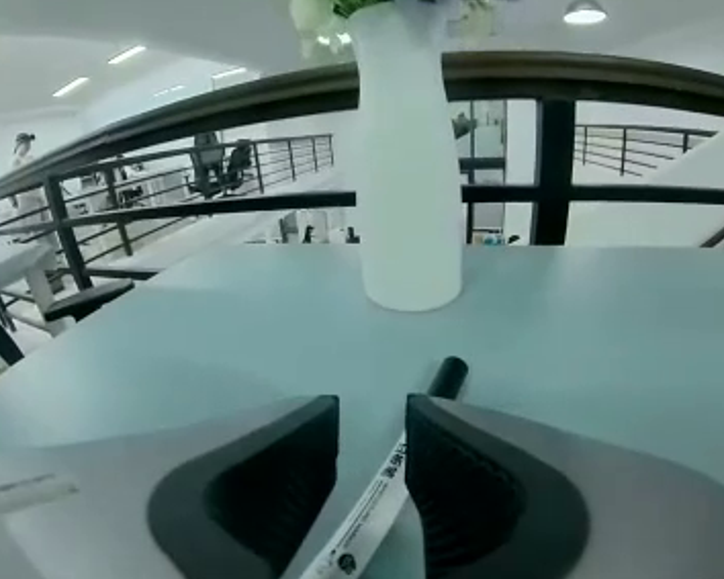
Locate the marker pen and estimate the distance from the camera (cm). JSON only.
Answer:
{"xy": [363, 516], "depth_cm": 12.4}

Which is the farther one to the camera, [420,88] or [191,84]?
[191,84]

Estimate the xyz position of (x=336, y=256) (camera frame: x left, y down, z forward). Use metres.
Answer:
(0.033, -0.042, 0.394)

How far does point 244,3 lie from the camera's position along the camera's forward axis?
2.73m

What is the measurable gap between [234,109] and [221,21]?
388.1cm

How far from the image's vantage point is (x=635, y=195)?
45.1 cm

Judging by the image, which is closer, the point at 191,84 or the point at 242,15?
the point at 242,15

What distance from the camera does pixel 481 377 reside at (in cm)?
19.3

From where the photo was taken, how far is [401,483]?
5.34 inches

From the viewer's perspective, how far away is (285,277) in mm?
352

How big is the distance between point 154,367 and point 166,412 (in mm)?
58

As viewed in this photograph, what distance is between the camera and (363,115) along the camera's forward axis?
221mm

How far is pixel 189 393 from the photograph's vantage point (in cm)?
19.7

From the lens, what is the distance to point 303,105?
1.561 feet

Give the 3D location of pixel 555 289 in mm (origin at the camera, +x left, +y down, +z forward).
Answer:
(-188, 4, 273)

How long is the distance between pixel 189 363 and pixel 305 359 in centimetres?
9.4

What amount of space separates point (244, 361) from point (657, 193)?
2.382ft

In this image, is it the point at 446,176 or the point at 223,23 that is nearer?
the point at 446,176
